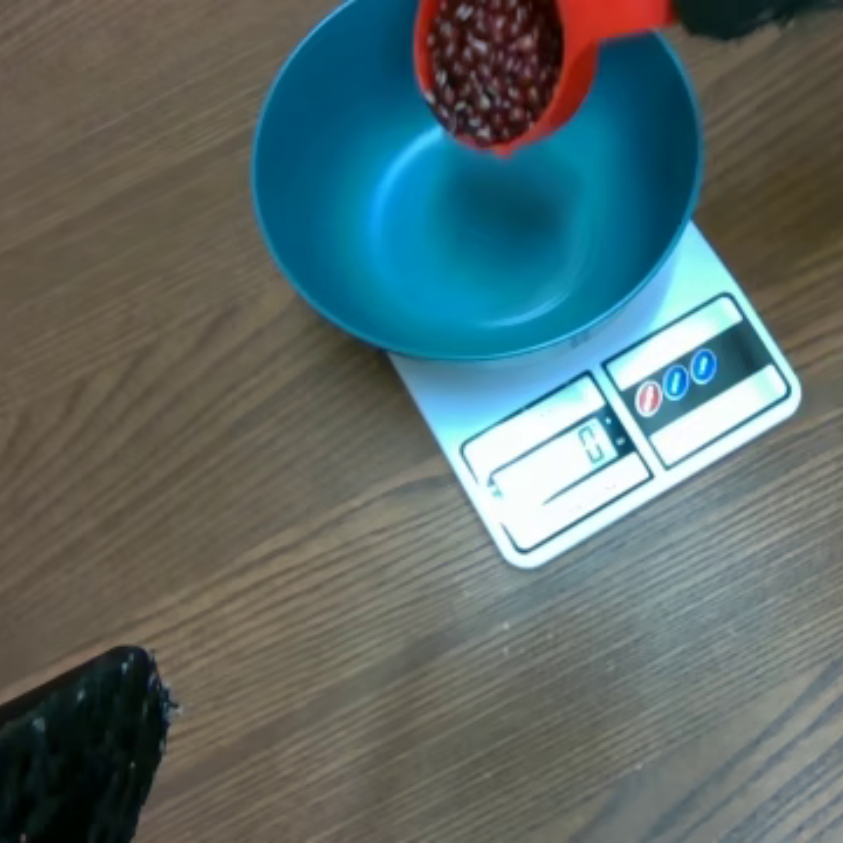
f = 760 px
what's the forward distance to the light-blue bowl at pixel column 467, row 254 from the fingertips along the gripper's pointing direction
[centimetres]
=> Around 26.8 cm.
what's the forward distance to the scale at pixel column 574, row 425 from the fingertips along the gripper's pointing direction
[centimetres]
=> Around 23.1 cm.
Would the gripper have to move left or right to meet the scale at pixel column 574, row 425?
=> Right.
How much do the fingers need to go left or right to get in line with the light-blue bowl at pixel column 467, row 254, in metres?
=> Left 0.030 m.
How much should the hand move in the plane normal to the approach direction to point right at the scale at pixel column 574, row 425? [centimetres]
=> Right 1.8 cm / down 7.6 cm.
